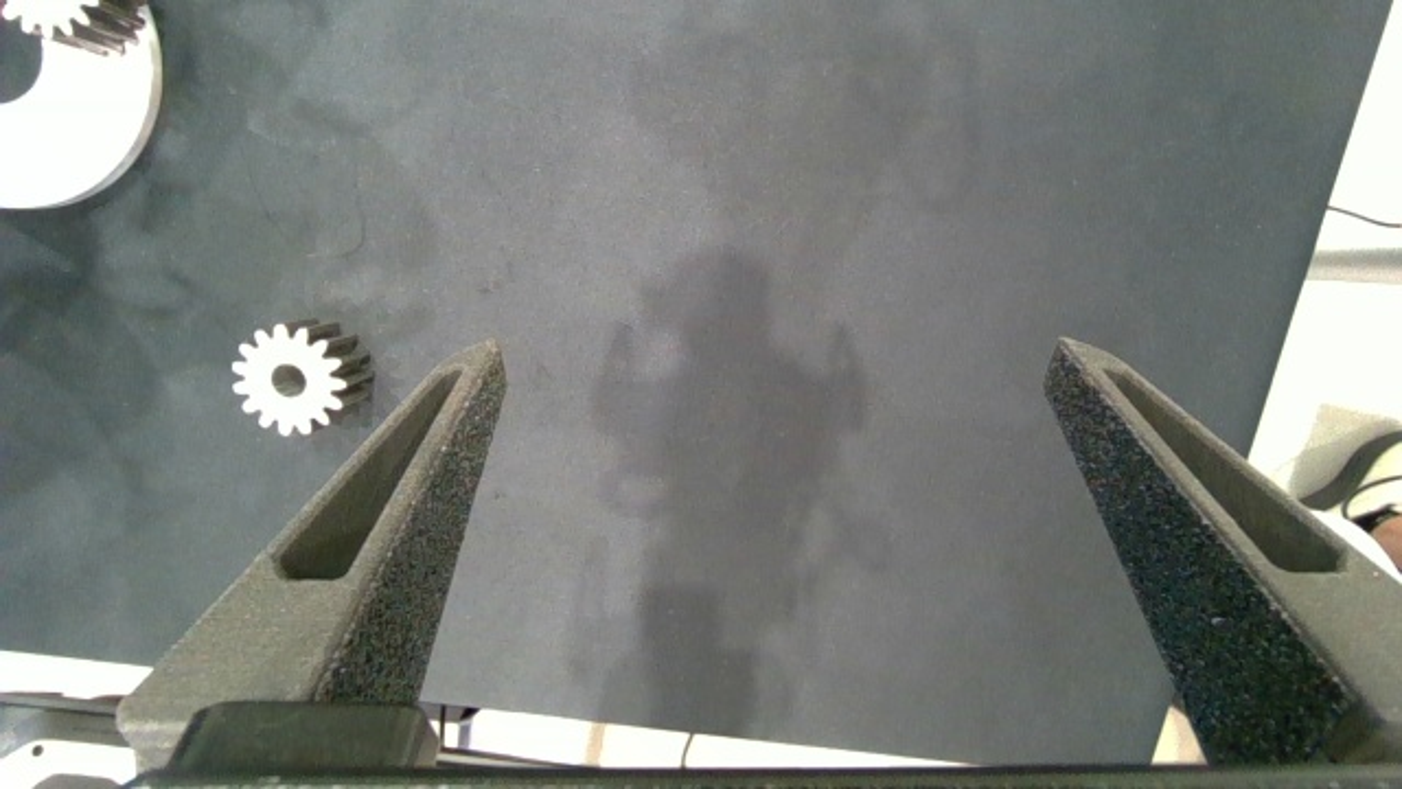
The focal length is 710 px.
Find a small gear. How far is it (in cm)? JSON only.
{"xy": [303, 371], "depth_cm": 31.8}
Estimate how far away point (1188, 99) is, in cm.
33.0
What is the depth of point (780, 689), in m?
0.385
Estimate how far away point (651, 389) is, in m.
0.353
